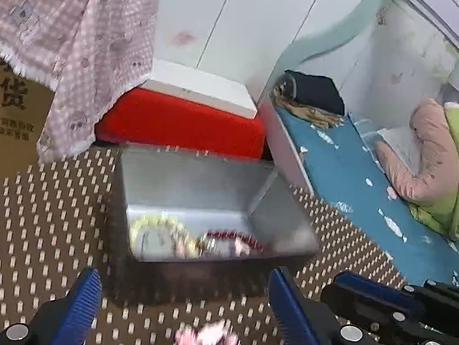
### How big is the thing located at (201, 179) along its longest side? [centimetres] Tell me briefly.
Maybe 16.9 cm.

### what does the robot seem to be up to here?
sorting or picking up beaded jewelry

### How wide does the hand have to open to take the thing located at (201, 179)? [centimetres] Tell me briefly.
About 11.4 cm.

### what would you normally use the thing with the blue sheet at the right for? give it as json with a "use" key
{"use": "sleeping or resting on"}

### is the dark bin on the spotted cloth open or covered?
it's open at the top, with no lid on it.

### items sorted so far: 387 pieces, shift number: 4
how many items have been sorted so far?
387 pieces

